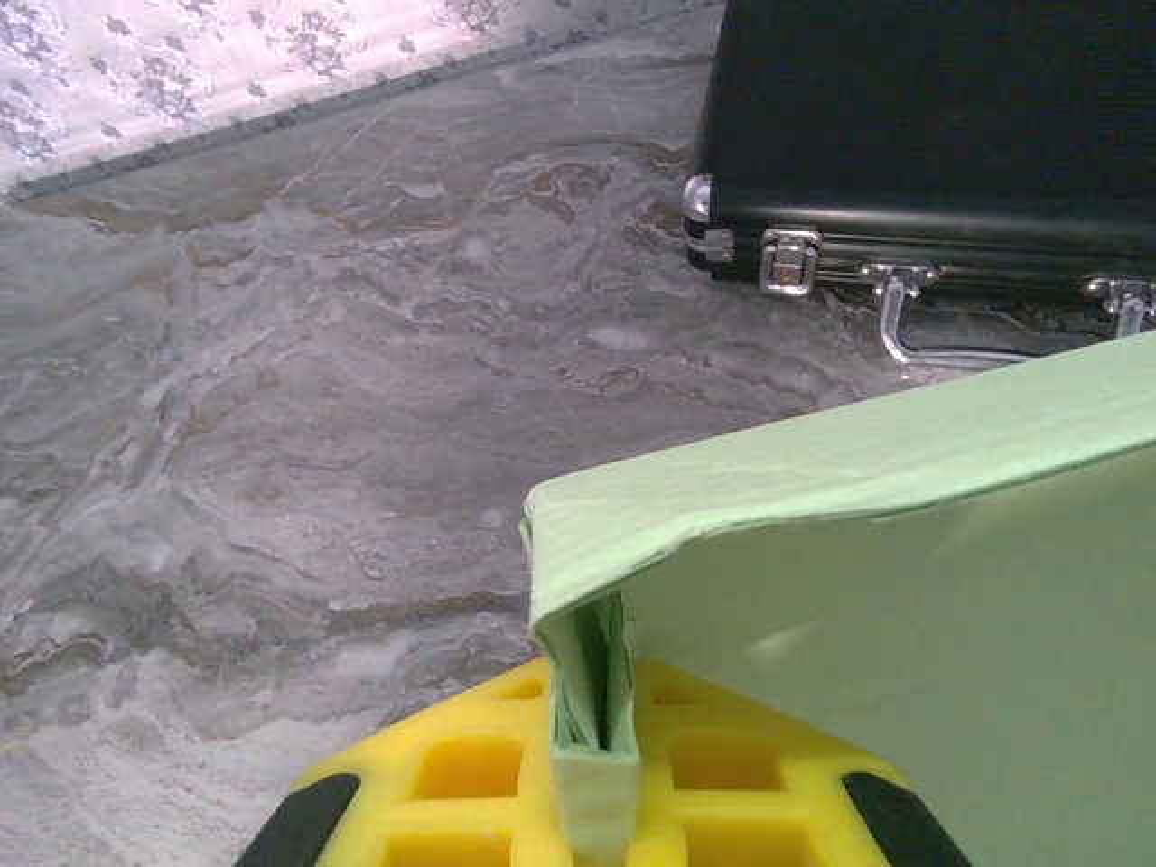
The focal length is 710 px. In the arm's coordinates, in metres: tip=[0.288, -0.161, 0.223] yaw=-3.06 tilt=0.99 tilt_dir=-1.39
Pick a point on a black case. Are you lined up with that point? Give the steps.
Black case: pixel (900, 149)
Going straight down, the gripper lands at: (677, 799)
Gap right in the picture ≈ 0.119 m
Gap up in the picture ≈ 0.254 m
Picture right, in the arm's axes = (cos(yaw), sin(yaw)) = (cos(-3.06), sin(-3.06)) = (-0.997, -0.082)
Picture up, in the arm's axes = (-sin(yaw), cos(yaw)) = (0.082, -0.997)
Move = gap right × picture right + gap up × picture up = 0.119 × (-0.997, -0.082) + 0.254 × (0.082, -0.997) = (-0.098, -0.263) m
New position = tip + move = (0.288, -0.161) + (-0.098, -0.263) = (0.190, -0.424) m
Distance to move = √((-0.098)² + (-0.263)²) = 0.281 m
Lined up (within 0.02 m)? 0.281 ≥ 0.02, so no
